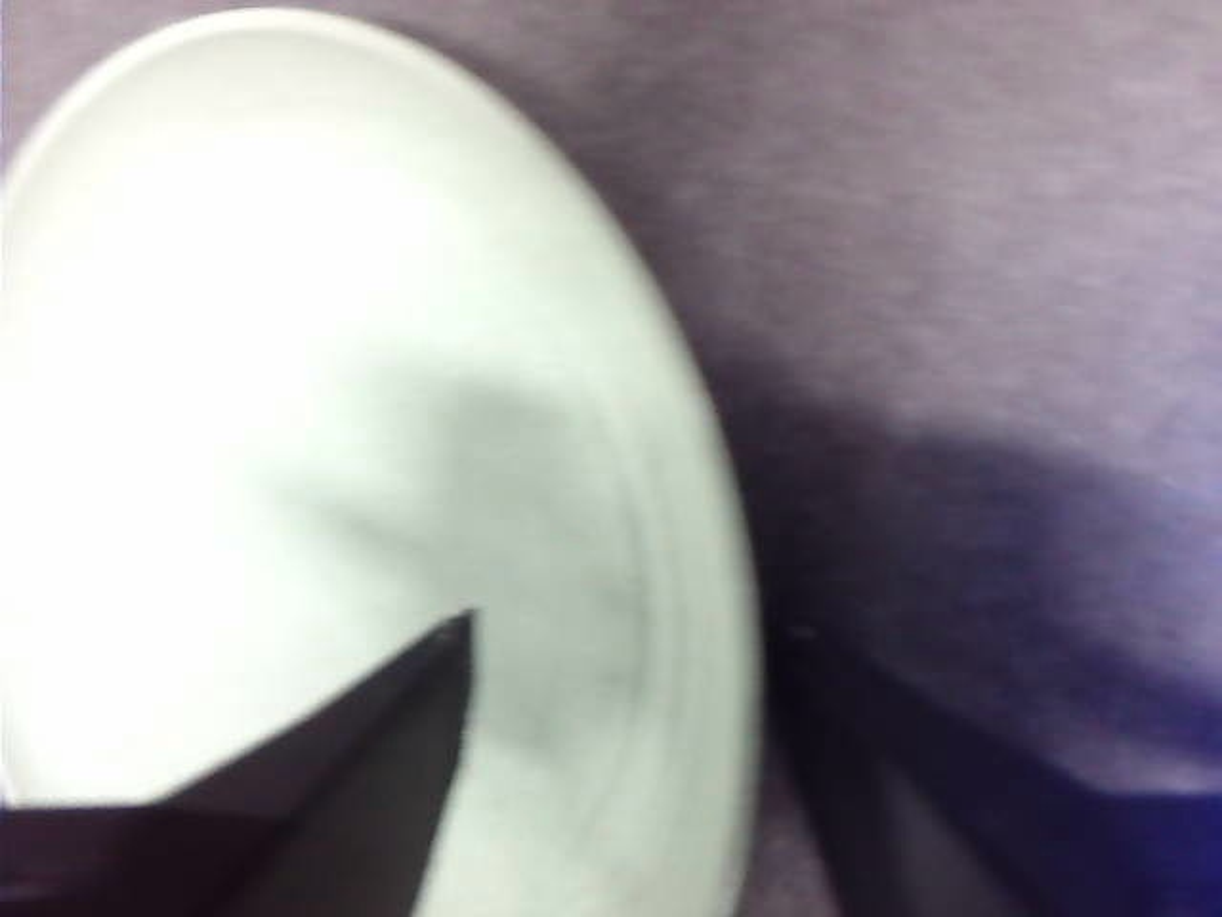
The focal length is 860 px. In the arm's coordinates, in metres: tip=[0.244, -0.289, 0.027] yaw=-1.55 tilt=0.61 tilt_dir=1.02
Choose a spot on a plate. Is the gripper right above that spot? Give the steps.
Plate: at (289, 383)
Where the gripper would land: (654, 657)
Error right in the image ≈ -0.075 m
Error up in the image ≈ 0.044 m
Image right, in the arm's axes = (cos(yaw), sin(yaw)) = (cos(-1.55), sin(-1.55)) = (0.021, -1.000)
Image up, in the arm's axes = (-sin(yaw), cos(yaw)) = (1.000, 0.021)
Move = error right × image right + error up × image up = -0.075 × (0.021, -1.000) + 0.044 × (1.000, 0.021) = (0.042, 0.076) m
Target = tip + move = (0.244, -0.289) + (0.042, 0.076) = (0.286, -0.213) m
Length of the move = √(0.042² + 0.076²) = 0.087 m
Lined up (within 0.02 m)? 0.087 ≥ 0.02, so no
